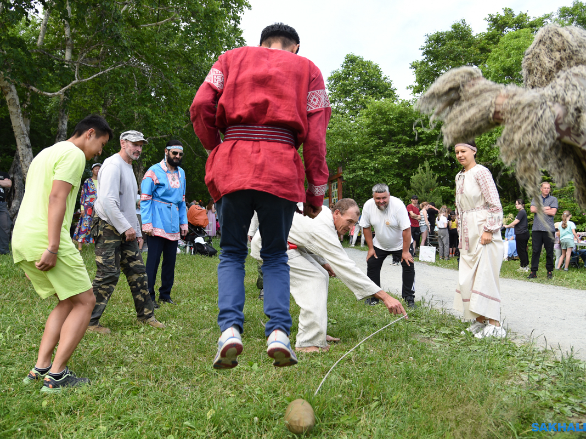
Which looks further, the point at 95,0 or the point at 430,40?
the point at 430,40

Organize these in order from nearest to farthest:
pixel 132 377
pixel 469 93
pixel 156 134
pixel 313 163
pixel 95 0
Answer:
1. pixel 469 93
2. pixel 313 163
3. pixel 132 377
4. pixel 95 0
5. pixel 156 134

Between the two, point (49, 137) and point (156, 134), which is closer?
point (156, 134)

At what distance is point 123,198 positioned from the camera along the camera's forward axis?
530cm

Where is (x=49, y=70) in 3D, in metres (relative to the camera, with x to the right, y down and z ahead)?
(-7.32, -4.49, 13.47)

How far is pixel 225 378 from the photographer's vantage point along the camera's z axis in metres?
3.56

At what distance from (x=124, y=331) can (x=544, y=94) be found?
4.60 meters

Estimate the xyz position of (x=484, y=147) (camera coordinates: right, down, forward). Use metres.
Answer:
(10.50, -3.94, 23.99)

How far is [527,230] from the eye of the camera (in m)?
11.8

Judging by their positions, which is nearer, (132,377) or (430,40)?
(132,377)

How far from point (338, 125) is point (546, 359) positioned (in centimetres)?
2705

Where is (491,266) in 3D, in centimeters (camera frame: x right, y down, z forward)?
(226, 53, 498)

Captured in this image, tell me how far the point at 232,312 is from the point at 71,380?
5.25 ft

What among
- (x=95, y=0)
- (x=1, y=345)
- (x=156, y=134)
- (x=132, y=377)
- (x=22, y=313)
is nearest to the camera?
(x=132, y=377)

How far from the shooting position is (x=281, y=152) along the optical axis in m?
2.74

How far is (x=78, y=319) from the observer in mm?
3393

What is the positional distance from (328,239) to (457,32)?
106 ft

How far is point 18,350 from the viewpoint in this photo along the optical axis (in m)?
4.15

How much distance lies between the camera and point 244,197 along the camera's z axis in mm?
2732

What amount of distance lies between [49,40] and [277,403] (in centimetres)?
2124

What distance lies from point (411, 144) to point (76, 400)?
2907cm

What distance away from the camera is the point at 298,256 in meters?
4.59

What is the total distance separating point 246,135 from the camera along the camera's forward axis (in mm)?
2756
